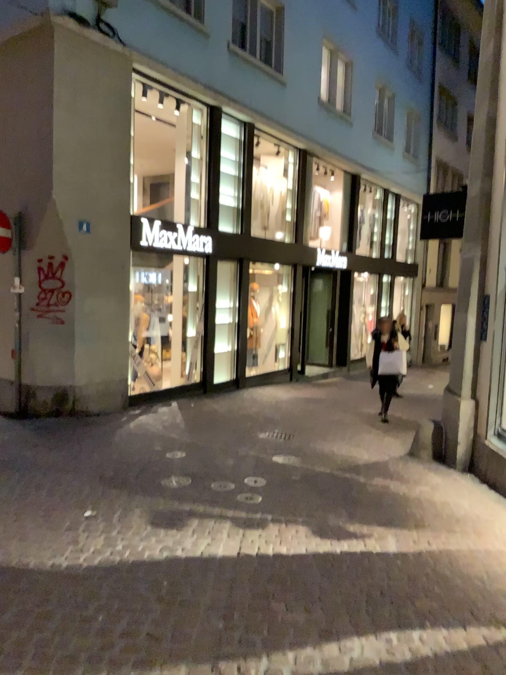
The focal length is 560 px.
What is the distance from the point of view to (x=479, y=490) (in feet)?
15.9

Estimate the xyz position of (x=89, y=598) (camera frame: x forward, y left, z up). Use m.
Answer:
(2.79, 0.81, -1.33)

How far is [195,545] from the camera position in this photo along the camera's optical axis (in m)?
3.50

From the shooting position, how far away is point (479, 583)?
3.12 m

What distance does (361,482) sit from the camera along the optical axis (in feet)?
16.2

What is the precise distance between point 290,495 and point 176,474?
107 centimetres

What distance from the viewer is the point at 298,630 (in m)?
2.59

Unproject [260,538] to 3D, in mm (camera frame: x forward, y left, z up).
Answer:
(3662, -58, -1354)

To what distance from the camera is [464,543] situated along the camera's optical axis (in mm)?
3656

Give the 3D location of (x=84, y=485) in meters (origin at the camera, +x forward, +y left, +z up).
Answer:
(4.55, 1.36, -1.26)

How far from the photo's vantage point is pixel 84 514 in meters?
3.94

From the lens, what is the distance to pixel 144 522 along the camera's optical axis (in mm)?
3855

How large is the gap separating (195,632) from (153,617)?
9.6 inches

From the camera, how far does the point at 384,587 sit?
303cm
